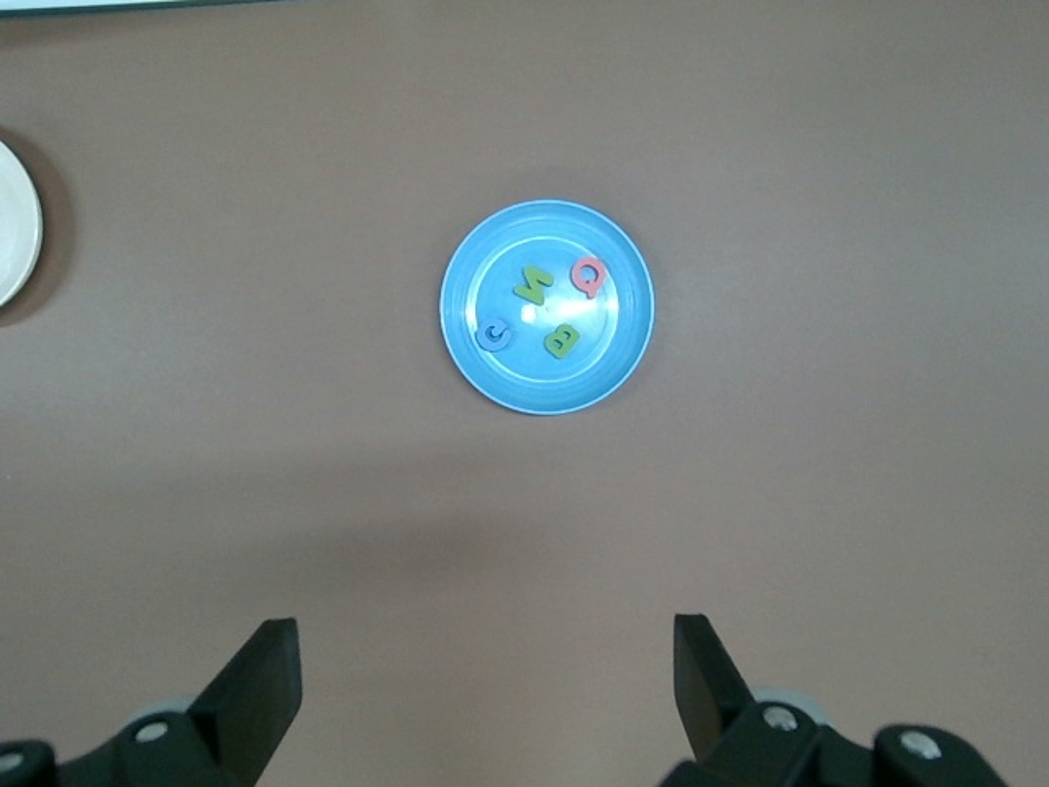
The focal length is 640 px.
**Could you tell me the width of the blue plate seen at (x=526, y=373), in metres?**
Just about 0.198 metres.

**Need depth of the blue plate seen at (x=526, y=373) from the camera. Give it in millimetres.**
Depth: 608 millimetres.

